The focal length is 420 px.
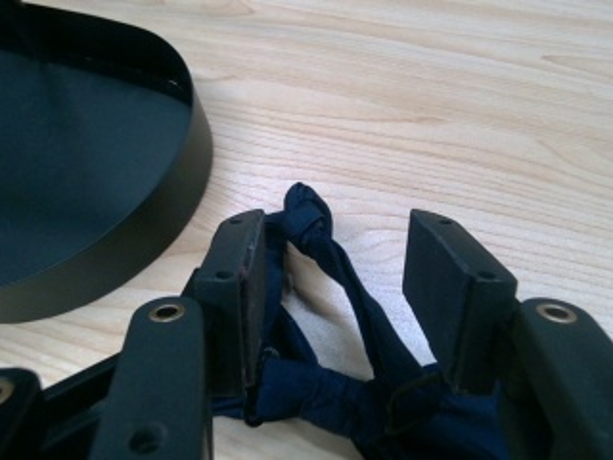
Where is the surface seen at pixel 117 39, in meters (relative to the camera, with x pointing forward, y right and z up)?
(0.219, -0.101, 0.102)

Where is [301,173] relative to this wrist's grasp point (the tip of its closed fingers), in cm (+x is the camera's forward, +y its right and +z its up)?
(7.8, -1.0, 3.2)

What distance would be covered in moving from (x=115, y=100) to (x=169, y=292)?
0.403ft

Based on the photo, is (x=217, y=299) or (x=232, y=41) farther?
(x=232, y=41)

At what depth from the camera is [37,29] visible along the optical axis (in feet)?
0.766

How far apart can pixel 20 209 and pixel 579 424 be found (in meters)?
0.219

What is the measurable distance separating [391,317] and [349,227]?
0.136 feet

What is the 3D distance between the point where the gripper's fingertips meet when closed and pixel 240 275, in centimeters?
4.2

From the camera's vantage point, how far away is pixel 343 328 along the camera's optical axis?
0.495 feet

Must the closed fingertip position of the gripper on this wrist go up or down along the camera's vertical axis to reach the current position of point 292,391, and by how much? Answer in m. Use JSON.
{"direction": "down", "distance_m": 0.039}

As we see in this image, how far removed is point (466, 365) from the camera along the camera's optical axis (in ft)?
0.252

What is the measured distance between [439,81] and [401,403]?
172mm

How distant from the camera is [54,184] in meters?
0.196

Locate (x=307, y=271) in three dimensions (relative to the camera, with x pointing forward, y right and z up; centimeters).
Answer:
(16.4, 0.0, -1.6)

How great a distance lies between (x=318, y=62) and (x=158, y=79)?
0.089 meters

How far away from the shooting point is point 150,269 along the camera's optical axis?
170mm

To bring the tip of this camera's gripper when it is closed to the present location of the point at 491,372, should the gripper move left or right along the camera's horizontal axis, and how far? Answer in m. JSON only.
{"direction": "right", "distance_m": 0.026}

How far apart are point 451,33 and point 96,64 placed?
205 mm

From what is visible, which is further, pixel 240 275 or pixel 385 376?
pixel 385 376

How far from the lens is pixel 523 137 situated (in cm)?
19.0

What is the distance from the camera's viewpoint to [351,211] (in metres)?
0.177

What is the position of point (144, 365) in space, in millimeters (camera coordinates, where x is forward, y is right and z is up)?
(58, -23, -19)

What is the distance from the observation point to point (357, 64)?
0.227 m

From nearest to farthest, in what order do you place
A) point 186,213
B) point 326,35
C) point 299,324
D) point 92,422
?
point 92,422, point 299,324, point 186,213, point 326,35

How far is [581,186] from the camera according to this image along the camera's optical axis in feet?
0.570

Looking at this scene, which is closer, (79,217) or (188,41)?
(79,217)

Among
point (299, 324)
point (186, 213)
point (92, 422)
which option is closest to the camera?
point (92, 422)
